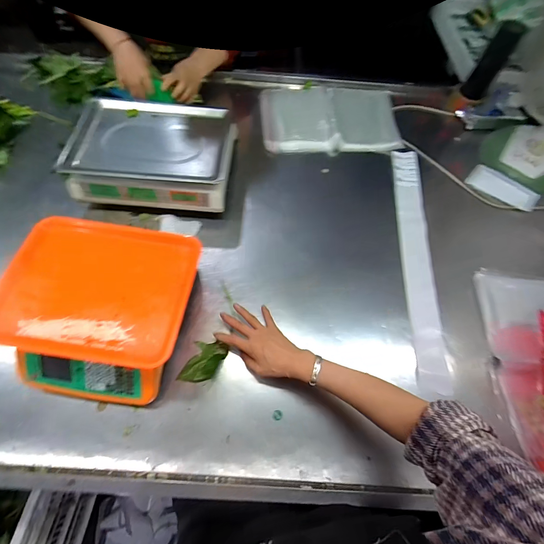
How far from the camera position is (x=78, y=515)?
77.6 cm

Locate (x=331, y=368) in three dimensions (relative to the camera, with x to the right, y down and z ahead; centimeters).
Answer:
(9.3, 15.1, 45.5)

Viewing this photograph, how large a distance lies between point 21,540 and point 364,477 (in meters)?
0.654

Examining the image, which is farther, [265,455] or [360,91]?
[360,91]

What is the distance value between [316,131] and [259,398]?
65.6 centimetres

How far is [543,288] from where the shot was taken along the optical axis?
682mm

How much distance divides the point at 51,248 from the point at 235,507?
54.7cm

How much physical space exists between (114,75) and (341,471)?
1.045m

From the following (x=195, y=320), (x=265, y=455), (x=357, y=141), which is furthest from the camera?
(x=357, y=141)

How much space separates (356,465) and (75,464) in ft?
1.458

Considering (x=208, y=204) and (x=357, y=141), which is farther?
(x=357, y=141)

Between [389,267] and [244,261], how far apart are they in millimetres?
310

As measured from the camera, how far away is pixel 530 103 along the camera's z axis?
64.5cm

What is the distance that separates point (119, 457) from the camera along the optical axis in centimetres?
46.3

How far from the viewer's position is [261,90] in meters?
0.849

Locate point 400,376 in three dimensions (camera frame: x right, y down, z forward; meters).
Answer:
(0.237, 0.192, 0.537)

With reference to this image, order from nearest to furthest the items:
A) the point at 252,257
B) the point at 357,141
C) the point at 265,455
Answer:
the point at 265,455
the point at 252,257
the point at 357,141

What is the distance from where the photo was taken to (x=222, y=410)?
509 millimetres

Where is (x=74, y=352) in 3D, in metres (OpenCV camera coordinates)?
(-0.297, 0.122, 0.441)

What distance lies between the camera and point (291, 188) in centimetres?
73.5

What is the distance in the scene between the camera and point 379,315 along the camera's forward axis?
581 mm

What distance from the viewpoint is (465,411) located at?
35.2 cm

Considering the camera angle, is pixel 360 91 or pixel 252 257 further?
pixel 360 91
